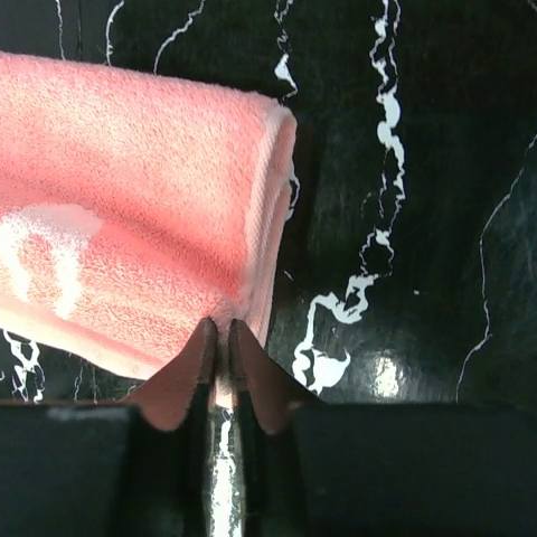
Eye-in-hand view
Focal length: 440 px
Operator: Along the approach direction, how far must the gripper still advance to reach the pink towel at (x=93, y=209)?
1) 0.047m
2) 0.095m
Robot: 1
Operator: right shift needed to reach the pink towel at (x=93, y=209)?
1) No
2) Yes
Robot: 1
